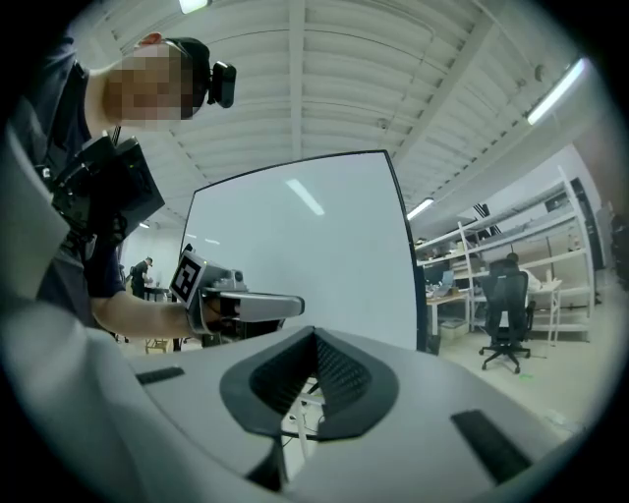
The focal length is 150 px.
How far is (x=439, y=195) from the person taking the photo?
258.0 centimetres

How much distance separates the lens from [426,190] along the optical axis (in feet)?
8.601

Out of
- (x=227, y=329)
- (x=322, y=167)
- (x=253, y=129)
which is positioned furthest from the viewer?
(x=253, y=129)

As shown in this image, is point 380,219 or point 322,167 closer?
point 380,219

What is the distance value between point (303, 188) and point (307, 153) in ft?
5.598

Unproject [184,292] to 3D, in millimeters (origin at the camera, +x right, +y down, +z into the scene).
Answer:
(-176, 59, 162)

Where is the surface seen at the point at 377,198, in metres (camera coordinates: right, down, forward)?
(0.269, -0.208, 0.568)

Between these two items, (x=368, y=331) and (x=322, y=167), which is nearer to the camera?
(x=368, y=331)

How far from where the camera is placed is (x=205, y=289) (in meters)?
0.169

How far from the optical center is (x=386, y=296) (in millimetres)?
483

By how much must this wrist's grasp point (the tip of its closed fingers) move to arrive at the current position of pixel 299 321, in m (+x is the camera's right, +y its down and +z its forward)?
(-0.044, 0.217, 0.414)

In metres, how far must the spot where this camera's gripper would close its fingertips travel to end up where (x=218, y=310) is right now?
0.138

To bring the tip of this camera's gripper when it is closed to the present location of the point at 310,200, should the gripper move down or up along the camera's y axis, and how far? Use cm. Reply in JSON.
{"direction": "up", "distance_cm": 26.2}

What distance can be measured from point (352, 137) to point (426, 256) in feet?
10.512

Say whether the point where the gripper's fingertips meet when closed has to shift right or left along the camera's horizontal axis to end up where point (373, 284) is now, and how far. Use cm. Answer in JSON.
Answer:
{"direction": "right", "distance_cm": 22.5}

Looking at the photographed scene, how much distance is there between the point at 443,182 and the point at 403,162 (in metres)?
1.410

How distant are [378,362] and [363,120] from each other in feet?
7.079

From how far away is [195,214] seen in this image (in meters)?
0.772

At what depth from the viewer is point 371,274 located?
511 millimetres

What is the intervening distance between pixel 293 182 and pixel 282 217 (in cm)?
18.8

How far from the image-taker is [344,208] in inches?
23.08

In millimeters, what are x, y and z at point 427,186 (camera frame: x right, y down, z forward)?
(2360, -1307, 2492)

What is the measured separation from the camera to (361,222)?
22.04 inches

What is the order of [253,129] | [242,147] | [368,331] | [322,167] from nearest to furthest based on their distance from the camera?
[368,331] < [322,167] < [253,129] < [242,147]

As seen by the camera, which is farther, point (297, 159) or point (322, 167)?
point (297, 159)

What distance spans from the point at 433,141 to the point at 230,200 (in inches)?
104.72

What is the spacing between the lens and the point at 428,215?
10.724ft
